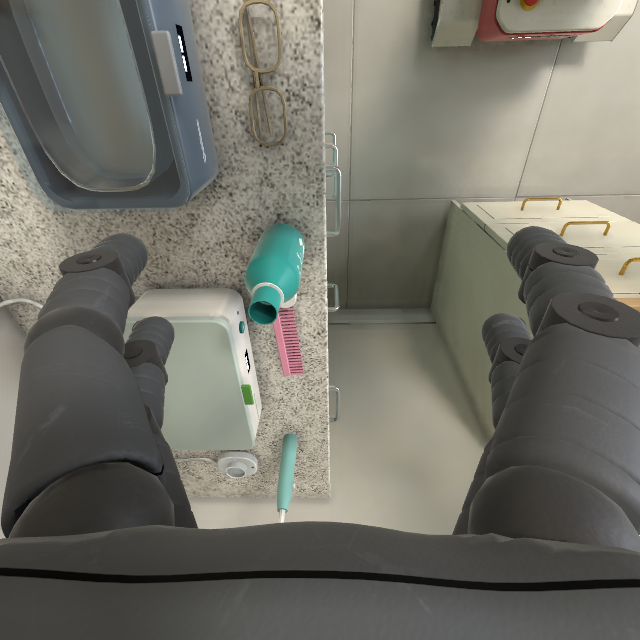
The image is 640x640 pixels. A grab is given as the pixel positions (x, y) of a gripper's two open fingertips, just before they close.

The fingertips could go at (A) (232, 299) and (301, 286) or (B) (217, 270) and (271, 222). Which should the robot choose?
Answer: A

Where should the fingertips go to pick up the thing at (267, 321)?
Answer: [[239, 285], [296, 299]]

